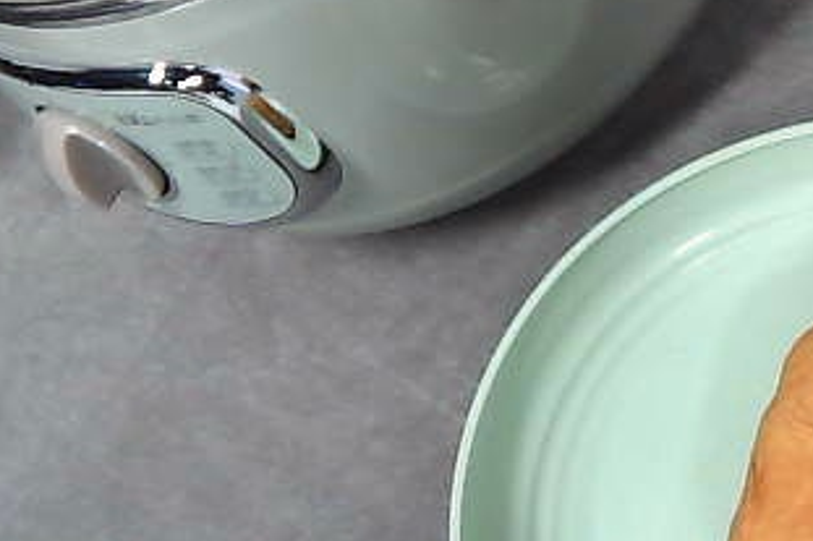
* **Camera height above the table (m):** 0.303
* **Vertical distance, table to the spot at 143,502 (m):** 0.000
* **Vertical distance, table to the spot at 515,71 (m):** 0.066
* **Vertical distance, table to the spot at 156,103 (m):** 0.107
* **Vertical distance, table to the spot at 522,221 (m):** 0.000
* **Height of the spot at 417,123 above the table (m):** 0.069
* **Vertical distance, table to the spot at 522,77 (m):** 0.063
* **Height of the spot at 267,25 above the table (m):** 0.117
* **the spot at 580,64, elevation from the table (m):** 0.052
